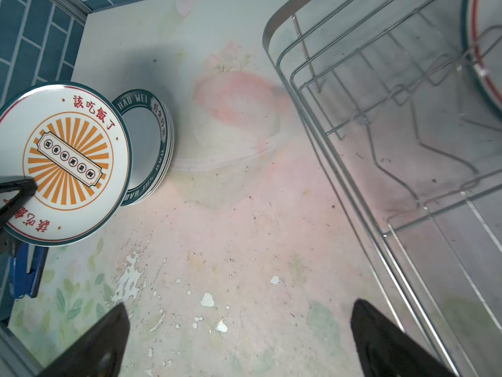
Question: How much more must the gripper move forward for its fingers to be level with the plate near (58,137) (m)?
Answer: Estimated 0.203 m.

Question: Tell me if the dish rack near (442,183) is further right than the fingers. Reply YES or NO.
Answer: YES

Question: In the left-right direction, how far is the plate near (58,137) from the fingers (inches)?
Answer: 8.2 in left, roughly.

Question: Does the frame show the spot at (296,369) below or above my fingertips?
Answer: The spot at (296,369) appears below the fingertips in the frame.

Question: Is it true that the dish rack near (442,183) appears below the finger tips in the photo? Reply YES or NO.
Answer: NO.

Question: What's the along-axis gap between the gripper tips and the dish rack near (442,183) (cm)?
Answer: That'd be 13.3 cm.

